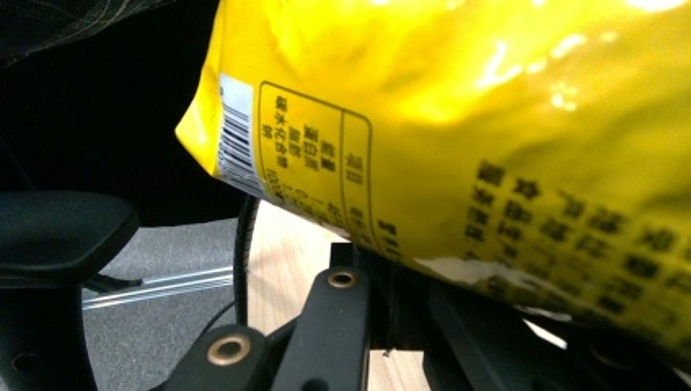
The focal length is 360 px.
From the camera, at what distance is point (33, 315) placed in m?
0.29

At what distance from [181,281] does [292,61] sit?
4.121 feet

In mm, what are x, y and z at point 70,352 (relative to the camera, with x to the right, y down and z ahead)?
(-257, 148, 329)

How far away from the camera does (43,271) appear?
0.743 feet

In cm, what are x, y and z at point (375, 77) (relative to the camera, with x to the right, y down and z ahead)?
(0.5, -2.1, 6.2)

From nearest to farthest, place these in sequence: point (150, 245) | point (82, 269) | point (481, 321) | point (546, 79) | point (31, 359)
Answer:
point (546, 79), point (481, 321), point (82, 269), point (31, 359), point (150, 245)

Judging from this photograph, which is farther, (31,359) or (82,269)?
(31,359)

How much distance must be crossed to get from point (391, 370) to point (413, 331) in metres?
0.14

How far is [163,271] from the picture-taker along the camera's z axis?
1210mm

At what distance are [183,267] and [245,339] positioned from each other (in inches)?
51.37

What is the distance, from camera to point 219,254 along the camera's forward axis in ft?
4.16

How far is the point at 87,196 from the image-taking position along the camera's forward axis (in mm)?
292

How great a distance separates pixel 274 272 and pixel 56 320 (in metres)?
0.21

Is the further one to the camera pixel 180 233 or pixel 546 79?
pixel 180 233

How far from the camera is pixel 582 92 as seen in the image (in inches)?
1.56

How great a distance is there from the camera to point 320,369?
2.01 inches

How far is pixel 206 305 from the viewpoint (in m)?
1.07
